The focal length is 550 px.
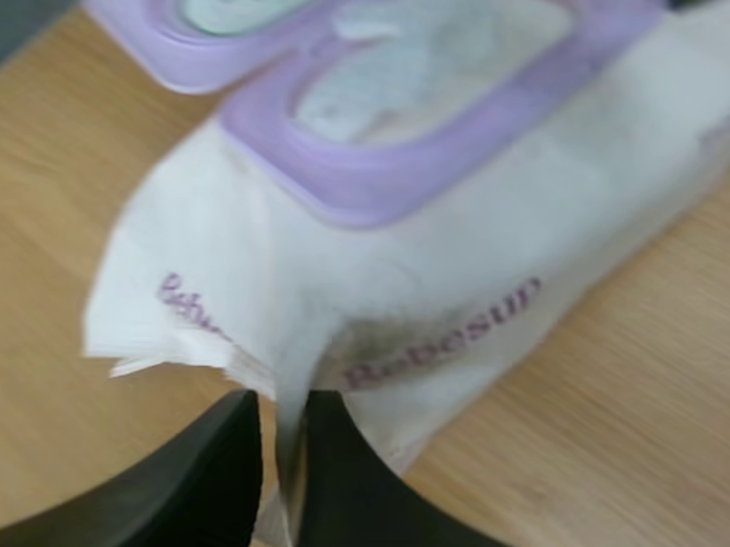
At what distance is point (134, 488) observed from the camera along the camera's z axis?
0.074 metres

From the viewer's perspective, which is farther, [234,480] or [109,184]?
[109,184]

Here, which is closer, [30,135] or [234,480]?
[234,480]

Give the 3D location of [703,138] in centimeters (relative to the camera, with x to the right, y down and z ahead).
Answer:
(12.2, -4.9, 20.1)

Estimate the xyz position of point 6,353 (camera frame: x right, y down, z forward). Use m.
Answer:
(-0.162, 0.036, 0.238)

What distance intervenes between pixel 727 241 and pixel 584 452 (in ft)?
0.318

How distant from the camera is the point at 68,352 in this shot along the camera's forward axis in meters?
0.233

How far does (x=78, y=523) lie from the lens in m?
0.062

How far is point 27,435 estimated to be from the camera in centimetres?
21.9

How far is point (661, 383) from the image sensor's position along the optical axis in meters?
0.189

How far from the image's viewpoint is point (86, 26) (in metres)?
0.309

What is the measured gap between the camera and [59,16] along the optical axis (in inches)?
11.03

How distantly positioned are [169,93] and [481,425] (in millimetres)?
233

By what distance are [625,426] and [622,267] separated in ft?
0.194

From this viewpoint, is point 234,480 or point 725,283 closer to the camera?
point 234,480

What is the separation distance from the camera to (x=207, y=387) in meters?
0.214

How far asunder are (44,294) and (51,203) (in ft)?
0.174
